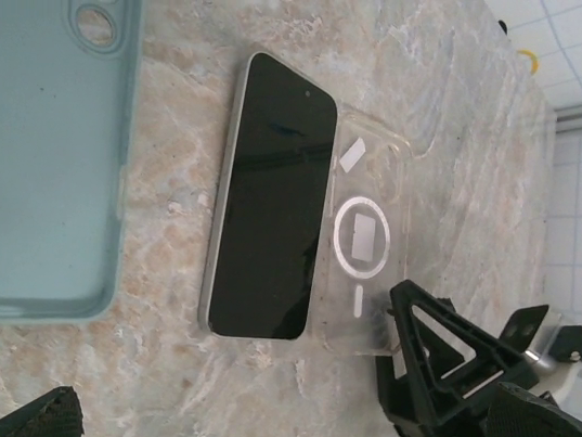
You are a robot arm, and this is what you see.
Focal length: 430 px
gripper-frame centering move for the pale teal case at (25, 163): Left by 9.3 cm / up by 3.5 cm.
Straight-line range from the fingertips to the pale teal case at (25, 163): 12.8 cm.
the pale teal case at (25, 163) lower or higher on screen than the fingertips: Higher.
